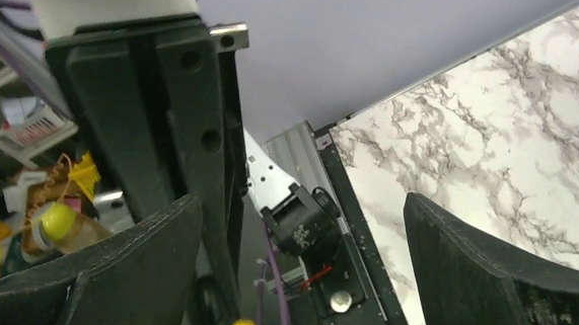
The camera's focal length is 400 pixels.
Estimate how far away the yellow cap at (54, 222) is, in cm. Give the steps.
True size ~ 5.8 cm
Endpoints: (47, 237), (65, 205)
Apparent size = sqrt((65 - 47)**2 + (237 - 205)**2) = 37 px
Depth = focal length * true size / apparent size = 400 * 5.8 / 37 = 62.7 cm
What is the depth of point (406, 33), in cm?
73.1
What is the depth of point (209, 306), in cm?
15.0
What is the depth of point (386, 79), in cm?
79.0
